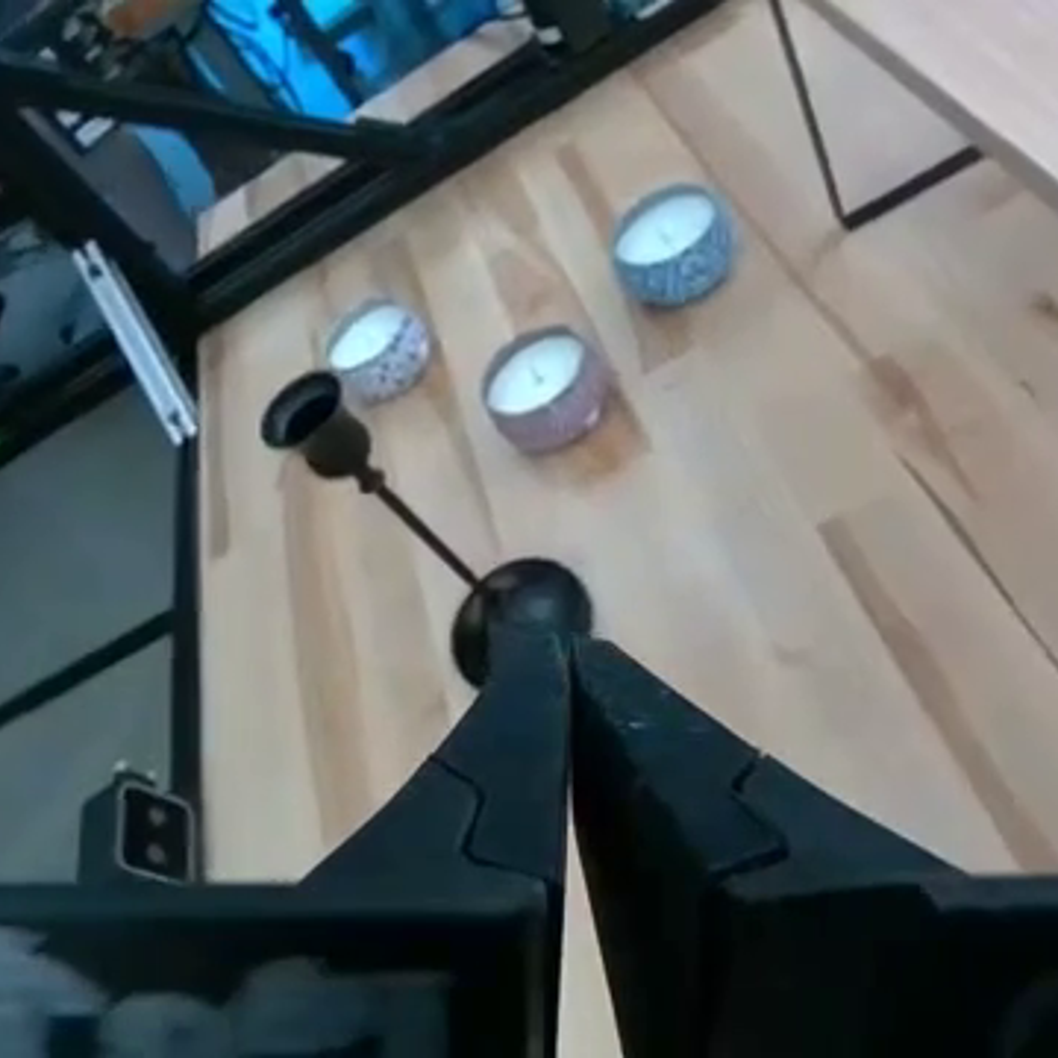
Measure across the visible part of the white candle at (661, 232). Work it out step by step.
Physical size ≈ 5.4 cm
Endpoints: (620, 260), (711, 199)
Size in the image = sqrt((711 - 620)^2 + (260 - 199)^2) = 110 px
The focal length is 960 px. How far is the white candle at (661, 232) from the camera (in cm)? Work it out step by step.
Depth = focal length * physical size / size in the image = 960 * 5.4 / 110 = 47.1 cm
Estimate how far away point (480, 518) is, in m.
0.492
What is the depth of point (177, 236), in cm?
76.6
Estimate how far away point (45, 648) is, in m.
2.118
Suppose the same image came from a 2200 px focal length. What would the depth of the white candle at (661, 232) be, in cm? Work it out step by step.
Depth = focal length * physical size / size in the image = 2200 * 5.4 / 110 = 108.0 cm
